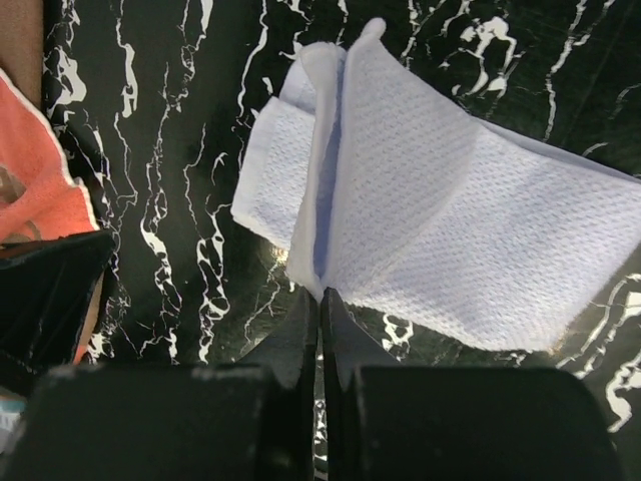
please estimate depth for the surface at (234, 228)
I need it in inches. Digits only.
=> 12.4
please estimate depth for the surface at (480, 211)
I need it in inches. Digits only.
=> 9.9
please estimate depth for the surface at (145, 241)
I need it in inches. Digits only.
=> 13.4
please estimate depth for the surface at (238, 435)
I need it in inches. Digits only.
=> 1.2
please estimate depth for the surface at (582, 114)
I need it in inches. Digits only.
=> 9.0
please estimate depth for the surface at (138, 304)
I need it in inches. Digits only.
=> 14.6
